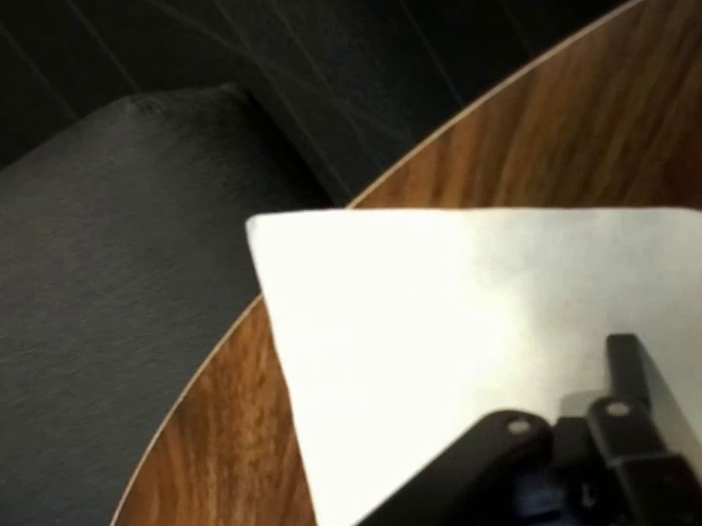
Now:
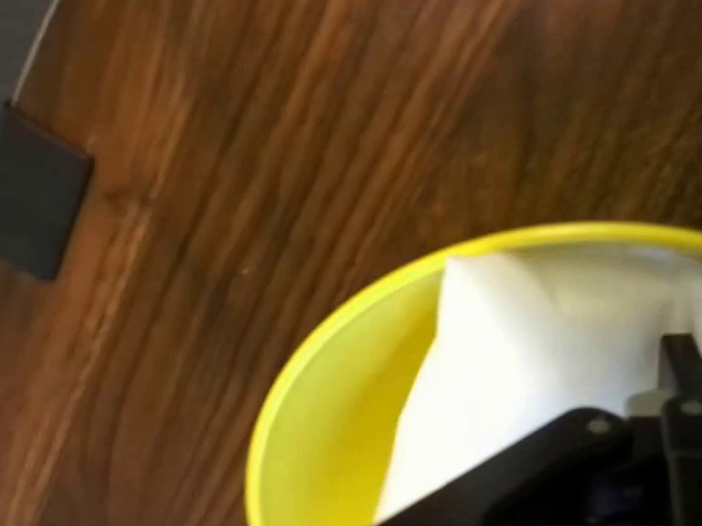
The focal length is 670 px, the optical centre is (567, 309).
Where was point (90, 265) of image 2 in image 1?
out of view
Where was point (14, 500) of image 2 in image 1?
out of view
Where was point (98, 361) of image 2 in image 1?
out of view
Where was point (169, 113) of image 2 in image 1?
out of view
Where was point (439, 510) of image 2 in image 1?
on the gripper
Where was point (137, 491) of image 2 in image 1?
out of view
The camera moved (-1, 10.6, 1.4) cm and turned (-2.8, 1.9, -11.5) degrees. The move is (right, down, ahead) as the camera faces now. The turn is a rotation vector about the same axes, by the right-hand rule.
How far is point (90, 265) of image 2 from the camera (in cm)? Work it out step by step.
Match in image 1: out of view, so can't triangulate
Depth: about 21.4 cm
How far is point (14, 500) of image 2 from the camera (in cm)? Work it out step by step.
Match in image 1: out of view, so can't triangulate
Depth: about 26.5 cm
